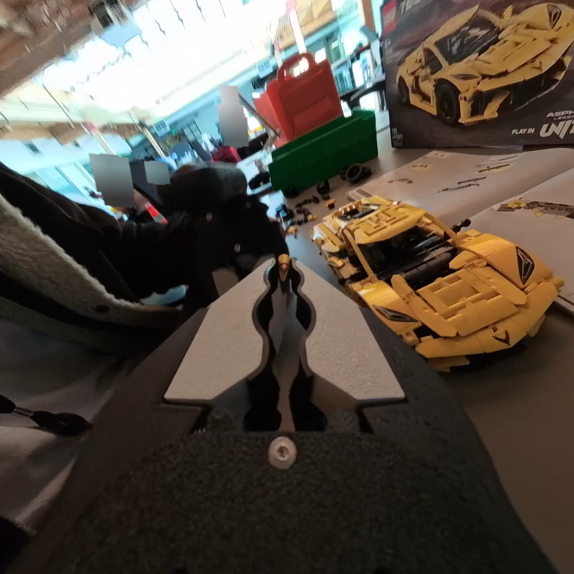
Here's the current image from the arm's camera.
Which has the lower depth value, the spot at [88, 59] or the spot at [300, 131]?

spot at [300, 131]

Which is the more distant of the spot at [128, 37] and the spot at [146, 365]?

spot at [128, 37]

If I drew a straight line from the spot at [300, 131] to the spot at [146, 365], how long would it be (millimetres)? Just the number.

1230

Range to the spot at [127, 60] (millimetres)? Just the number.

4413

Estimate how far from the lens the spot at [87, 243] is. Give it in millimetres. Just the number.

322

What depth would a depth sensor at the camera report for the spot at [385, 186] (millimetres)? Just the number.

450

Estimate the real-world distance between the spot at [88, 59] and the spot at [128, 37]. Give it in millimetres. Just the number.

1153

How far does the spot at [127, 60] sit from the spot at [87, 243] (millimetres)? Just the number.

6366

